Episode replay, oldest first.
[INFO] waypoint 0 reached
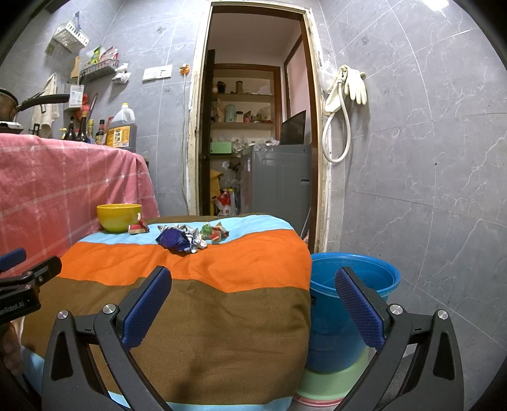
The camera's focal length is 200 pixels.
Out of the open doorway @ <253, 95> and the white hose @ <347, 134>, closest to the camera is the white hose.
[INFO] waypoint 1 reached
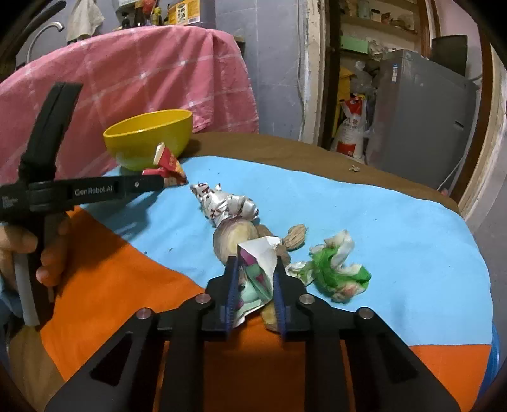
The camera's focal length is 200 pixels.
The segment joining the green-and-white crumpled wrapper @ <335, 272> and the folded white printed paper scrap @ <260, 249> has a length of 4.7 centimeters.
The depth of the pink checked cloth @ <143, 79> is 25.3 centimeters.
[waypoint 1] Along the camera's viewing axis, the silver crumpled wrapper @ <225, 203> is 15.2 centimeters out.
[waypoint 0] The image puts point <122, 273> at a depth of 23.2 centimeters.
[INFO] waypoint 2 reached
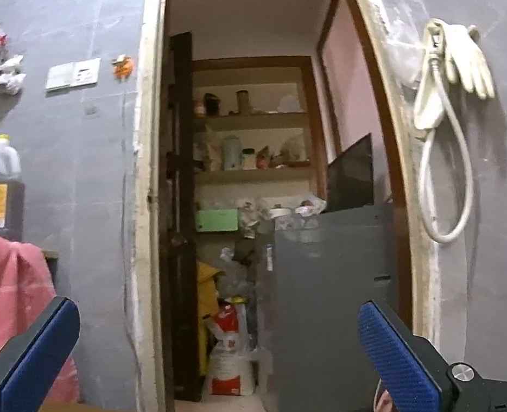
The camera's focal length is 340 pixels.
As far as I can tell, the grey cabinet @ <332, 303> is 111.1 centimeters from the camera.
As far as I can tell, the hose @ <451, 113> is 66.7 centimeters from the camera.
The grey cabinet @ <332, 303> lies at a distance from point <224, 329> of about 67.7 centimeters.
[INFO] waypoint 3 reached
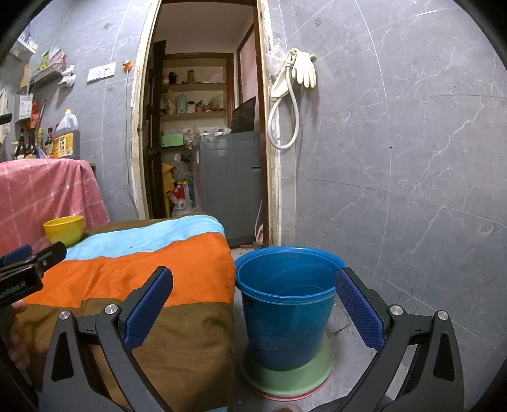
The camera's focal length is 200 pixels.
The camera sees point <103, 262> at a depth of 27.2 centimeters.
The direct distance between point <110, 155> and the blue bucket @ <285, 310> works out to 95.8 centimeters.
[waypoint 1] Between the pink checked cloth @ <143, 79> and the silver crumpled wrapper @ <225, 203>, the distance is 31.1 centimeters.
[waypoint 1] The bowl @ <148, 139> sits 19.5 centimeters from the camera.
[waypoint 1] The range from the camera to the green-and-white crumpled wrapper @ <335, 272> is 10.3 centimeters.
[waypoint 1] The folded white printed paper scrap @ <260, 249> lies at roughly 11.0 centimeters from the camera.
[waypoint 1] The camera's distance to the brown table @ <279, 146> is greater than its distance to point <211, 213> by 9.5 centimeters.
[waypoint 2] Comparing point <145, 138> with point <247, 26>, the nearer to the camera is point <145, 138>.
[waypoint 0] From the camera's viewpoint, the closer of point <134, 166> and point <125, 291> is point <125, 291>.
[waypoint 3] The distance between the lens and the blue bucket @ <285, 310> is 31.8 centimeters.
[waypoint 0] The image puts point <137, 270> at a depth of 24.3 centimeters.
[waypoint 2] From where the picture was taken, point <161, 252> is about 82.5 centimeters away.
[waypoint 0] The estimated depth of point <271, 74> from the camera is 201.4 centimeters.
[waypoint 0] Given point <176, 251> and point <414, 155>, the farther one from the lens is point <414, 155>.
